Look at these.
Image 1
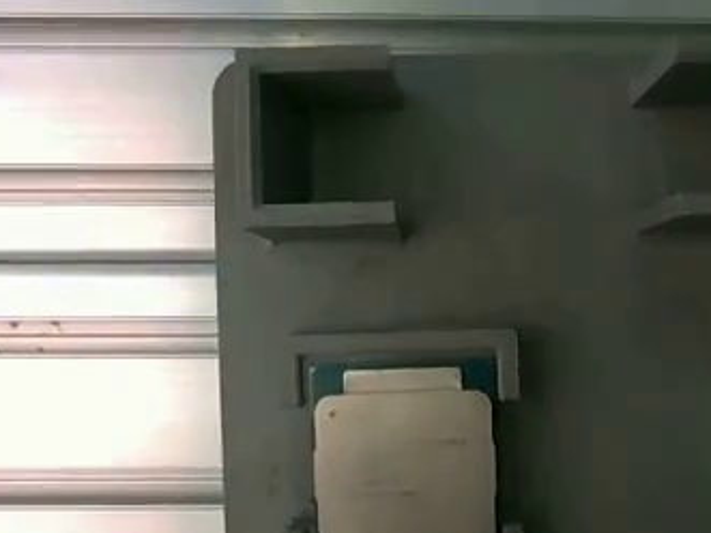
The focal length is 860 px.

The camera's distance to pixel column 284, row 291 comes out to twenty-two centimetres.
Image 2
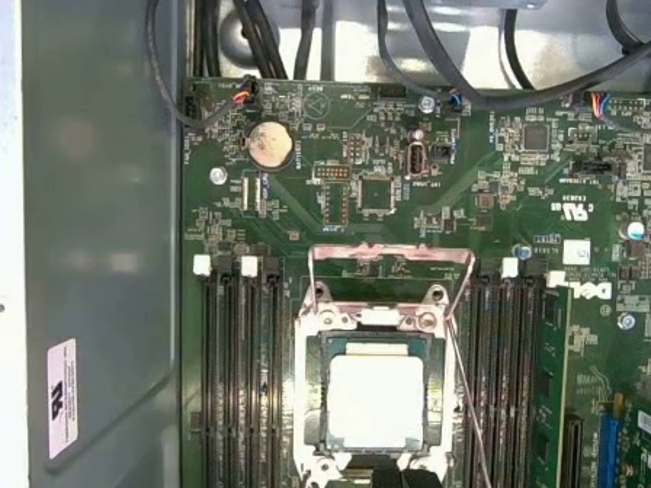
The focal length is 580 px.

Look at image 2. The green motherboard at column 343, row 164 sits twenty-seven centimetres from the camera.
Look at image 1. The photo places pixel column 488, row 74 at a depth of twenty-two centimetres.
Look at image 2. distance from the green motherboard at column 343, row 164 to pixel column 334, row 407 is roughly eleven centimetres
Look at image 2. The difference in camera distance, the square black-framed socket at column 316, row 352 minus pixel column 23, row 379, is fifteen centimetres.
